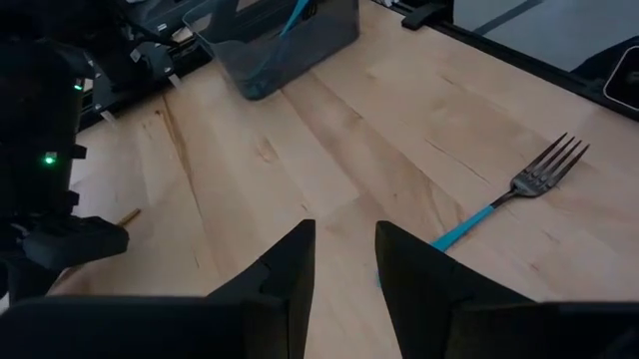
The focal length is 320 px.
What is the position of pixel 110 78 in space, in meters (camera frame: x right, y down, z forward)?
(-0.300, -0.148, 0.455)

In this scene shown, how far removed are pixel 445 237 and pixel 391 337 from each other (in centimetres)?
7.7

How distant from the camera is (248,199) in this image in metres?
0.300

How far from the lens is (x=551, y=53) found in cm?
151.4

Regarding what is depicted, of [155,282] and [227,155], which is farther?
[227,155]

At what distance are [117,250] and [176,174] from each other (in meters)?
0.120

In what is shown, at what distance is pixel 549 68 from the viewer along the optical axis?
301 mm

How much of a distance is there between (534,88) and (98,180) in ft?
1.559

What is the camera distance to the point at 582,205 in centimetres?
21.7

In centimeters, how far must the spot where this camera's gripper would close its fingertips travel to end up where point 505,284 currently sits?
14.6

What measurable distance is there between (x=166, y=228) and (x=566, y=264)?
1.041 ft

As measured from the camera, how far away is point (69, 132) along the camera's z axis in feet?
0.819

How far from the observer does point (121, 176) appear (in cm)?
37.4

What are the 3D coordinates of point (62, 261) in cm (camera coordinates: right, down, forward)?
(-17.2, 5.2, 21.2)

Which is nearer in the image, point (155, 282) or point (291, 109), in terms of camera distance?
point (155, 282)

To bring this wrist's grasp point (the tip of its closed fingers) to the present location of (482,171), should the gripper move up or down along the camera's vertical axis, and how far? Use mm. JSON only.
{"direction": "up", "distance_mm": 28}

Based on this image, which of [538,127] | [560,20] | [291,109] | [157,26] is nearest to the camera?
[538,127]

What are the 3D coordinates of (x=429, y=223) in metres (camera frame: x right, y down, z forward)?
(0.080, 0.030, 0.238)

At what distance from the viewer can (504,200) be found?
0.757 feet

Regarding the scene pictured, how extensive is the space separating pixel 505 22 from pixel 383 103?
1.904 meters

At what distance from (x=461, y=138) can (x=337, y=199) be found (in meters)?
0.120

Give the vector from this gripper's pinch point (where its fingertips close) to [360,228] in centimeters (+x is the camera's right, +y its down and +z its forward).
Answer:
(2.0, 1.7, 14.1)

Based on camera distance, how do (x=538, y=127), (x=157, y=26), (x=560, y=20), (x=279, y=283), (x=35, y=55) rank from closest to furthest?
(x=279, y=283)
(x=35, y=55)
(x=538, y=127)
(x=157, y=26)
(x=560, y=20)

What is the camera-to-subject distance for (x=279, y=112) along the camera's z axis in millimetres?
370

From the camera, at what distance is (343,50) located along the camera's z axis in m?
0.415

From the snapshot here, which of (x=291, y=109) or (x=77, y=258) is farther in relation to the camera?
(x=291, y=109)

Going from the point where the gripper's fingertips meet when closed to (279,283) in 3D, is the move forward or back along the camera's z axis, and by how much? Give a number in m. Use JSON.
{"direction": "back", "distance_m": 0.046}
